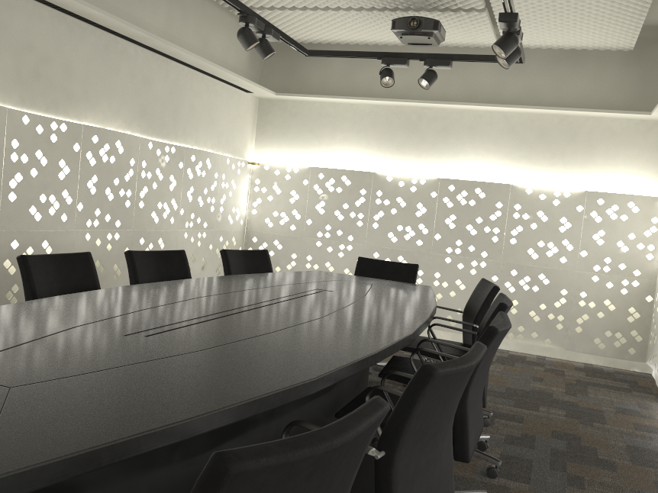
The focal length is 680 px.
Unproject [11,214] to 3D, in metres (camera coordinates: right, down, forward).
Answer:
(-1.72, -0.18, 3.67)

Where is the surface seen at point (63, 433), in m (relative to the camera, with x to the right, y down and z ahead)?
(-0.44, 0.31, 1.11)

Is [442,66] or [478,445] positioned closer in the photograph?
[478,445]

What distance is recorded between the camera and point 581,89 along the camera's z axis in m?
5.57

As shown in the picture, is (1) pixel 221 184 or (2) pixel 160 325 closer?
(2) pixel 160 325

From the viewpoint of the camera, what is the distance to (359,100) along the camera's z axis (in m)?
5.97

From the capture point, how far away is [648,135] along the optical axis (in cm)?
541

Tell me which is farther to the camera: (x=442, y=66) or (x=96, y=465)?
(x=442, y=66)

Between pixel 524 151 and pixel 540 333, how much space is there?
153 centimetres

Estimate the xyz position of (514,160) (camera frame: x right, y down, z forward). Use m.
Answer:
(1.58, -0.73, 5.75)

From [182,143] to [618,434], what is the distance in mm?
3676

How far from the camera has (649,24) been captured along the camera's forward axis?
5.08m

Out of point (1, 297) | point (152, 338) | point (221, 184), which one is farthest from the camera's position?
point (221, 184)

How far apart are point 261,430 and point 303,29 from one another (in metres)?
4.28

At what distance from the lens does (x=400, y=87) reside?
19.9ft

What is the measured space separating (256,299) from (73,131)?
1995mm

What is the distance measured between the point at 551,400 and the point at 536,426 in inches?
26.5

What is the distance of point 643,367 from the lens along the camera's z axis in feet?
17.9

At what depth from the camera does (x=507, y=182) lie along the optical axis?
577 centimetres

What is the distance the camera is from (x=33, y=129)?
379 centimetres

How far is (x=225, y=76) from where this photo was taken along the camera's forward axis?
549cm

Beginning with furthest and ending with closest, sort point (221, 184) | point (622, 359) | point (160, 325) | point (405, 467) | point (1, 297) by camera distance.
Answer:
point (221, 184), point (622, 359), point (1, 297), point (160, 325), point (405, 467)

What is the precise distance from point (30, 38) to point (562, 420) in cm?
366
